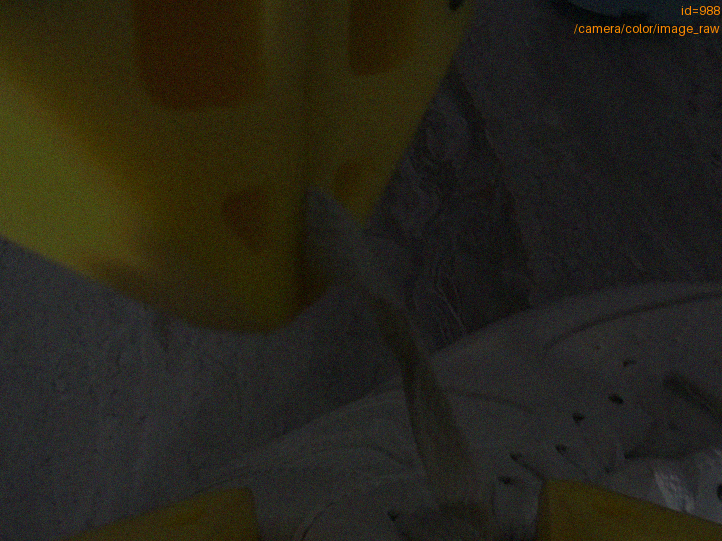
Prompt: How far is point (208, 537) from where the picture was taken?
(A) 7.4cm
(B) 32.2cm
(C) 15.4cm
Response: (A) 7.4cm

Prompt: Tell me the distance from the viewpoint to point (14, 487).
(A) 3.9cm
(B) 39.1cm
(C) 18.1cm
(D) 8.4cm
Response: (C) 18.1cm

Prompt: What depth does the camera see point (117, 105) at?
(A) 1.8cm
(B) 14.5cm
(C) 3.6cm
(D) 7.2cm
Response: (C) 3.6cm

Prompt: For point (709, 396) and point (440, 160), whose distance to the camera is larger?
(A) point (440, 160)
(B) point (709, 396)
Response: (A) point (440, 160)

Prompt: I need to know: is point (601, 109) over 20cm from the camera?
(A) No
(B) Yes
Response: (B) Yes

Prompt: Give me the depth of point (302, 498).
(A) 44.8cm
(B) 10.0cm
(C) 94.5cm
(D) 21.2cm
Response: (B) 10.0cm

